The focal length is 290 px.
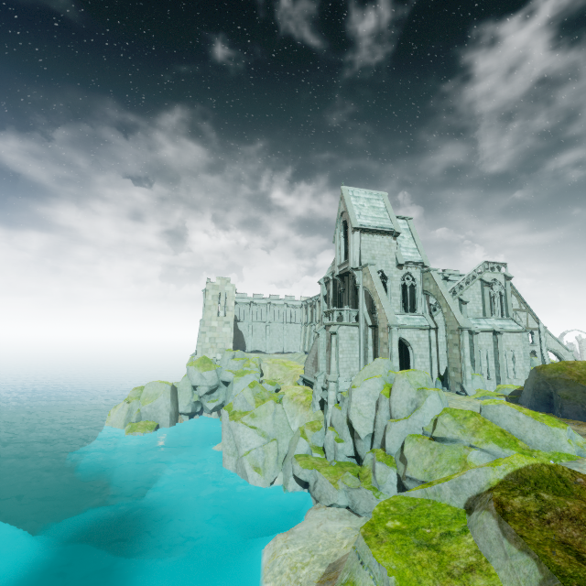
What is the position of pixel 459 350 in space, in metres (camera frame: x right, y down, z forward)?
(14.50, 4.99, 25.56)

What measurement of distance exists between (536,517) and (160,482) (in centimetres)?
3073

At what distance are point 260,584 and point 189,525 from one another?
9.83 metres

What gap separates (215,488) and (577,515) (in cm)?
2725

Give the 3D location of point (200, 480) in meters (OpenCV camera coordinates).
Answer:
(-8.37, 17.04, 26.66)

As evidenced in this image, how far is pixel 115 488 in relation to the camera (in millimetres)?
30688

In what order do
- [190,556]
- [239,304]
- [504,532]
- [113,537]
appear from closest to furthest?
[504,532]
[190,556]
[113,537]
[239,304]

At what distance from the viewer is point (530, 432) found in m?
13.1

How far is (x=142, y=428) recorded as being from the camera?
120ft

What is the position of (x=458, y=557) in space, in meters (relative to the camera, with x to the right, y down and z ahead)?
(2.56, 4.09, 4.54)

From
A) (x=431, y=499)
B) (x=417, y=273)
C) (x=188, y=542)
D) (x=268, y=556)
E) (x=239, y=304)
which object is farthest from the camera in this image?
(x=239, y=304)

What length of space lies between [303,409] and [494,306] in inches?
1072

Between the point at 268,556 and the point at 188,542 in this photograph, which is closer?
the point at 268,556

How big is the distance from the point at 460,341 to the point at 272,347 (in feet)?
137

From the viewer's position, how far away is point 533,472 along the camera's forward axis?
17.2 ft

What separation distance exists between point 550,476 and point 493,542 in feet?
5.58

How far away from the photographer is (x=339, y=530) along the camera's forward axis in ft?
55.0

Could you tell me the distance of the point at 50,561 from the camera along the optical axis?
1734cm

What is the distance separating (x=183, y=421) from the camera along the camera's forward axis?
41.2m

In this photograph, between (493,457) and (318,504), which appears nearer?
(493,457)

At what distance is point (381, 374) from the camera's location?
22094 millimetres

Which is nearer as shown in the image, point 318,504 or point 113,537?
point 318,504

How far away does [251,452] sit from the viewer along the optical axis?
25.3 m
